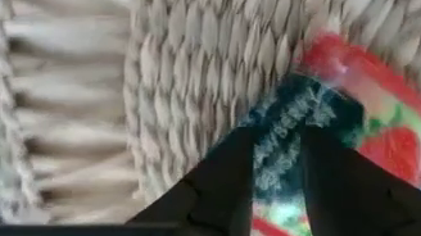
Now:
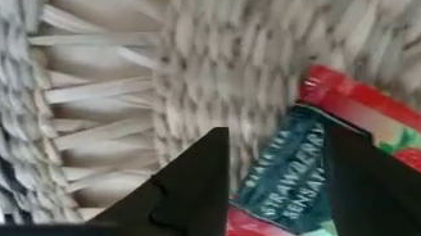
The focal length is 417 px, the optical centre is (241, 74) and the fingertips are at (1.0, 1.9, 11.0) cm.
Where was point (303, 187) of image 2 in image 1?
[282, 155]
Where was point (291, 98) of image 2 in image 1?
[279, 58]
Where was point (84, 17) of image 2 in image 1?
out of view
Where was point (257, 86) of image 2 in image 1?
[245, 41]
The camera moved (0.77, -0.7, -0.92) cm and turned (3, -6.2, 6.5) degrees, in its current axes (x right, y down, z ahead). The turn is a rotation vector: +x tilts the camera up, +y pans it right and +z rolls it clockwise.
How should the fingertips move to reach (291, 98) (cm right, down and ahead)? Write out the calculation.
Match in image 1: (279, 58)
Lens distortion: small
With the camera's turn undone = (279, 58) rotated by (-3, 6.2, -6.5) degrees = (324, 73)
Shift in x = 324 - 291 = 33 px
Pixels from centre = 324 - 241 = 83 px
Depth = (focal length * move right - pixels from centre * move ahead) / shift = (417 * 0.77 - 83 * (-0.92)) / 33 = (321.09 - (-76.36)) / 33 = 397.45 / 33 = 12.0 cm
Right of the camera = (x - centre x) * depth / focal length = (291 - 241) * 12.0 / 417 = 1.4 cm
Down from the camera = (y - centre y) * depth / focal length = (98 - 74) * 12.0 / 417 = 0.7 cm
From the fingertips = (right, down, depth) - fingertips = (1.4, 0.7, 12.0) - (1.0, 1.9, 11.0) = (0.4, -1.2, 1.0) cm
Between the fingers? maybe
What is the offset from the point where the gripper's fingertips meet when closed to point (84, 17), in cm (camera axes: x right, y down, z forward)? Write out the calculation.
Match in image 1: out of view, so can't triangulate
Depth by eye: about 11.7 cm
Right of the camera = (x - centre x) * depth / focal length = (84 - 241) * 11.7 / 417 = -4.4 cm
Down from the camera = (y - centre y) * depth / focal length = (17 - 74) * 11.7 / 417 = -1.6 cm
From the fingertips = (right, down, depth) - fingertips = (-4.4, -1.6, 11.7) - (1.0, 1.9, 11.0) = (-5.4, -3.5, 0.7) cm
Between the fingers? no
